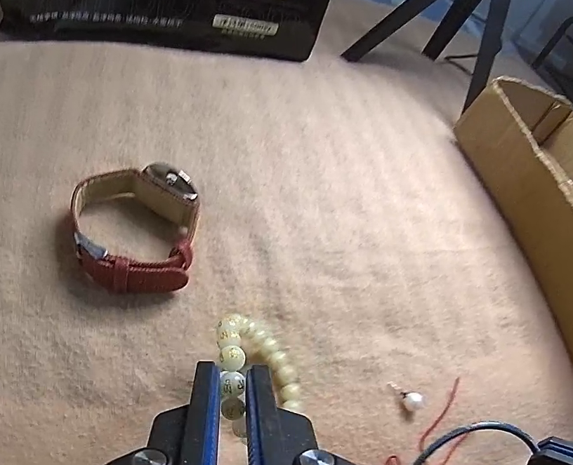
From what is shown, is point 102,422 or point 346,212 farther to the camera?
point 346,212

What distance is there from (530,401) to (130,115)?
29.4cm

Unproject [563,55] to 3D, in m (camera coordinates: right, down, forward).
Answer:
(1.585, -1.013, 1.925)

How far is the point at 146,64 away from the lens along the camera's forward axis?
0.869 feet

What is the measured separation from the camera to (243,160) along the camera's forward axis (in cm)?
24.2

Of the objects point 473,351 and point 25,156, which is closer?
point 25,156

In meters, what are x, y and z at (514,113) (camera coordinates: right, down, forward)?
(0.167, -0.088, 0.275)

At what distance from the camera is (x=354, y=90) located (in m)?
0.33

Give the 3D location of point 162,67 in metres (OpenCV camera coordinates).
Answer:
(-0.080, -0.112, 0.267)

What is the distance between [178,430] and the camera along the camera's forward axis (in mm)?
87

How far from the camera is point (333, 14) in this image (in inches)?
15.78

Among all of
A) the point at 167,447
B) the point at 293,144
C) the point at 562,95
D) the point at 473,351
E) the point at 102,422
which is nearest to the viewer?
the point at 167,447

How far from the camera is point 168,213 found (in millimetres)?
197

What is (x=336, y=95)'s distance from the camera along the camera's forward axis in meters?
0.31

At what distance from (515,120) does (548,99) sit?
13.0 centimetres

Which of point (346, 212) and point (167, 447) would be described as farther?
point (346, 212)

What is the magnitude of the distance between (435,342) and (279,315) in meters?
0.09

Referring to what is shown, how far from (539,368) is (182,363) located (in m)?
0.22

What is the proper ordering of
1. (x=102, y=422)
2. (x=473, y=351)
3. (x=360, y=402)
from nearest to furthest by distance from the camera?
1. (x=102, y=422)
2. (x=360, y=402)
3. (x=473, y=351)

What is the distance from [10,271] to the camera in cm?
16.0

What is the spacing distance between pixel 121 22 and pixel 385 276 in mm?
242

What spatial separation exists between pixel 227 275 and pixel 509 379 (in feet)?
0.58

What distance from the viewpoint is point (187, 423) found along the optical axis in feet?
0.29
